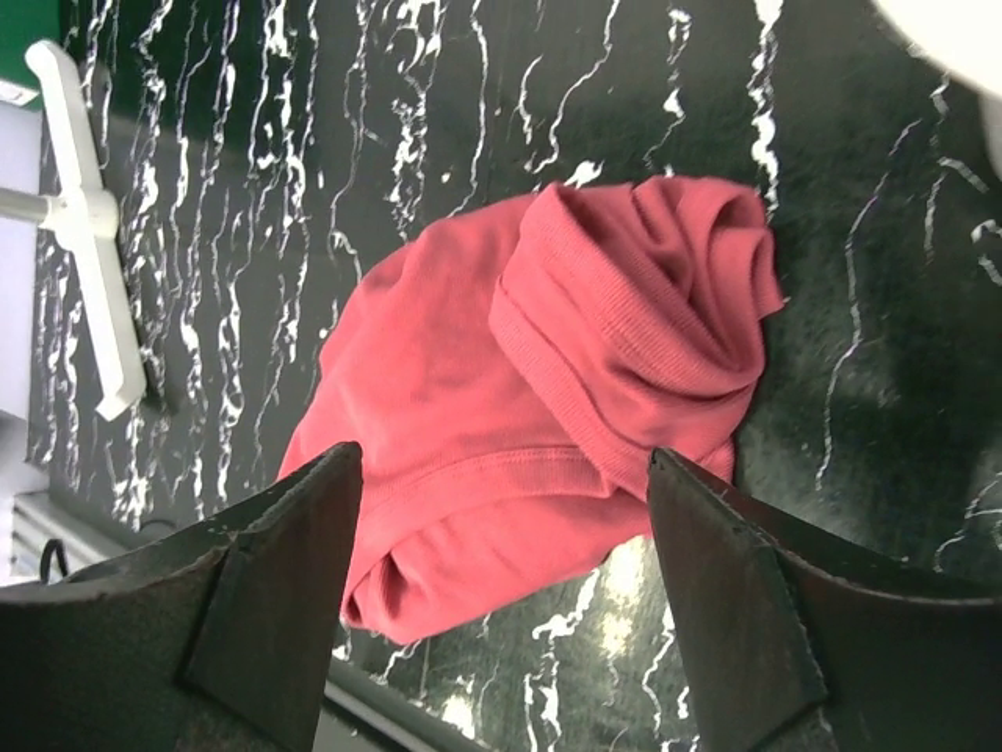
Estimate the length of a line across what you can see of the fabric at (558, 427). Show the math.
Actual size ≈ 16.1 cm
Endpoints: (470, 213), (609, 551)
Apparent size = √((609 - 470)² + (551 - 213)²) = 365 px
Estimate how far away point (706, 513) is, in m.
0.105
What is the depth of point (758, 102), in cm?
23.5
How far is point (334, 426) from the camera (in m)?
0.293
